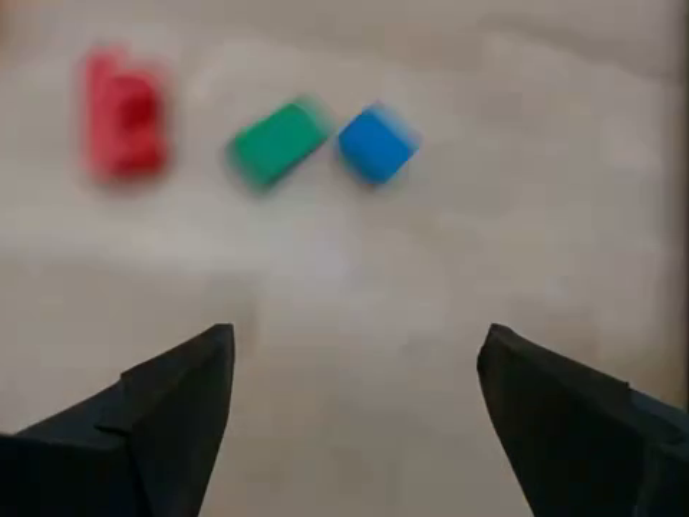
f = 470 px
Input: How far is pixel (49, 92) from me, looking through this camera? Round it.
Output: 10 in.
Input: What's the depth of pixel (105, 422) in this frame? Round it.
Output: 2 in.
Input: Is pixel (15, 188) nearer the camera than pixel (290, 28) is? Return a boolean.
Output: True
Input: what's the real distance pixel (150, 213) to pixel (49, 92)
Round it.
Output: 4 in.
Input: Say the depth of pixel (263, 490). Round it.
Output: 10 in.
